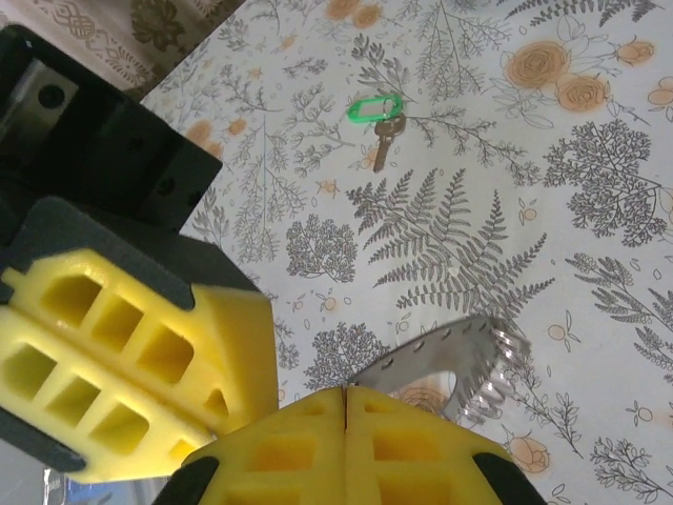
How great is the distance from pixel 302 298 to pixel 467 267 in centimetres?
12.1

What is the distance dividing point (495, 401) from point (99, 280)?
20.8 cm

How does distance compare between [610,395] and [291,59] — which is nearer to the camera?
[610,395]

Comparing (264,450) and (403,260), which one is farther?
(403,260)

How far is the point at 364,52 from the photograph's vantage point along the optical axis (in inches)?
14.61

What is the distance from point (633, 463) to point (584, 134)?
0.186 m

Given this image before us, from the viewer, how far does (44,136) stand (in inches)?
4.06

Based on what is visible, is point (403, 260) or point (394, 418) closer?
point (394, 418)

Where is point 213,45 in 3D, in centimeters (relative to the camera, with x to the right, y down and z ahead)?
(-15.2, -25.0, 49.3)

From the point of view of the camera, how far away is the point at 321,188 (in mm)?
336

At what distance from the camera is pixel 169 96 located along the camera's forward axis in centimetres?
49.7

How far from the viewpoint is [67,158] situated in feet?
0.359

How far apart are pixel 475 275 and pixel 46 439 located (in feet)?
0.737

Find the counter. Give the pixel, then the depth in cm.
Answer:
(547,189), 25.4 cm

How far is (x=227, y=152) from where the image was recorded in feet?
1.337

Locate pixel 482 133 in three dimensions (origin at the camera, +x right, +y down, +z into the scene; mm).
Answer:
(100, -84, 288)

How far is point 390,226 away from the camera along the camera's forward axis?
294 millimetres

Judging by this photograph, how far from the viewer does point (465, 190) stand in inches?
10.95

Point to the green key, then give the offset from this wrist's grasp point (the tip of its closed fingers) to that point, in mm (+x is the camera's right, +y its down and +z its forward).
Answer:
(381, 118), offset (33, -144, 240)
